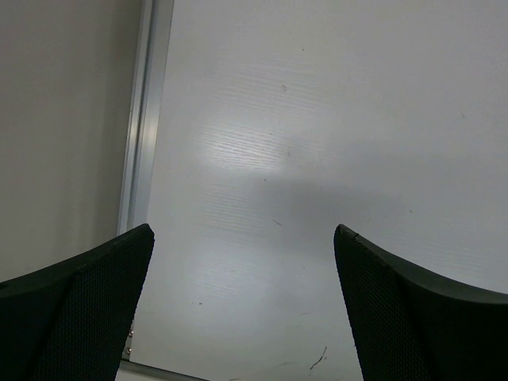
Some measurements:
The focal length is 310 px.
> Please report the distance between the lens and the grey metal rail near (147, 119).
420 millimetres
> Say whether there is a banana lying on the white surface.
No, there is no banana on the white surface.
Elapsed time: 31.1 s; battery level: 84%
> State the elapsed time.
The elapsed time is 31.1 s.
> State whether the grey metal rail near (147, 119) appears left or right of the gripper.
left
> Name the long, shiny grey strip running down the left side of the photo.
A metal rail
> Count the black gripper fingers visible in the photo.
There are two black gripper fingers.
